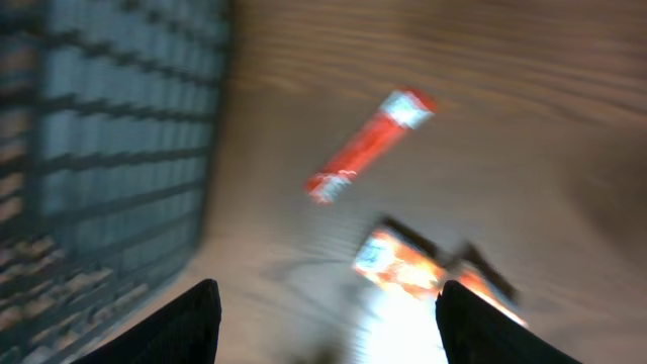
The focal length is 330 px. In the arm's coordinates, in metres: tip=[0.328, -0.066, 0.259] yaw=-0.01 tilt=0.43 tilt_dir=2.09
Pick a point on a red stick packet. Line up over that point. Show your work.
Red stick packet: at (407, 107)
Going straight down, the gripper lands at: (380, 192)
Error right in the image ≈ 0.026 m
Error up in the image ≈ 0.090 m
Image right, in the arm's axes = (cos(yaw), sin(yaw)) = (cos(-0.01), sin(-0.01)) = (1.000, -0.010)
Image up, in the arm's axes = (-sin(yaw), cos(yaw)) = (0.010, 1.000)
Move = error right × image right + error up × image up = 0.026 × (1.000, -0.010) + 0.090 × (0.010, 1.000) = (0.027, 0.090) m
Goal = tip + move = (0.328, -0.066) + (0.027, 0.090) = (0.355, 0.024) m
Distance to move = √(0.027² + 0.090²) = 0.094 m
Lined up before the move (within 0.02 m)? 0.094 ≥ 0.02, so no
